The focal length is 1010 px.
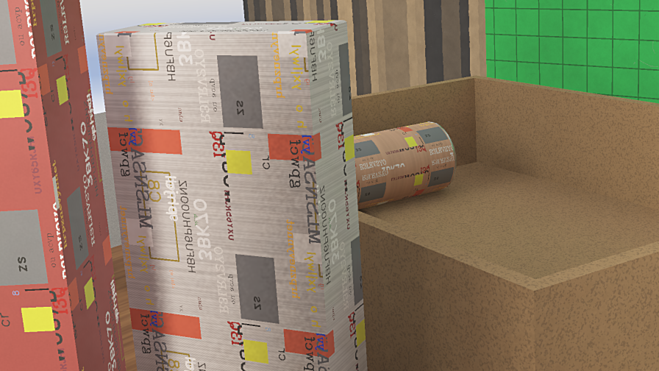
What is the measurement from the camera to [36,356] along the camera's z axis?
1.140ft

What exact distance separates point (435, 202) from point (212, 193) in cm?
36.0

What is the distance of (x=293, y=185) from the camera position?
0.395 meters

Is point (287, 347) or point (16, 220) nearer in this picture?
point (16, 220)

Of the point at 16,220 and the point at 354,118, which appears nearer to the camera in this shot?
the point at 16,220

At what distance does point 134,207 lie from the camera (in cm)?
43.3

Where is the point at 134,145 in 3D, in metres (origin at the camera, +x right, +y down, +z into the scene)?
(-0.081, -0.017, 0.424)

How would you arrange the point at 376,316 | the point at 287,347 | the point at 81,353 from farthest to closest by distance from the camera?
the point at 376,316
the point at 287,347
the point at 81,353

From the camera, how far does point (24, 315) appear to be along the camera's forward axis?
34.4 cm

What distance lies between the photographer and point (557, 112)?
765 mm

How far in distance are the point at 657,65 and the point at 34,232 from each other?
0.686m

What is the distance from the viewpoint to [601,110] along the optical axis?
0.727 metres

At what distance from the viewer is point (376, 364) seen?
0.484 m

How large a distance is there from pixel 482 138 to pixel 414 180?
13.1 centimetres

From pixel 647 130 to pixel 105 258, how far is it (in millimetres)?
434

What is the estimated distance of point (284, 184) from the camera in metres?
0.396

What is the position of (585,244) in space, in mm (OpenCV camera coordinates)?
(161, 37, 638)

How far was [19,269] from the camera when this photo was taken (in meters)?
0.339

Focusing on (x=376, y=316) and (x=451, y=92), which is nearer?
(x=376, y=316)

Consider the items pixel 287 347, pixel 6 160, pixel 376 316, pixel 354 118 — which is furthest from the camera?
pixel 354 118

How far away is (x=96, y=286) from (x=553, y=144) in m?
0.481

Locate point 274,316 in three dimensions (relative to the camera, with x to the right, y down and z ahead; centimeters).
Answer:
(-2.2, 5.3, 41.5)

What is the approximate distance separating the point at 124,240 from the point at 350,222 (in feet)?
0.328
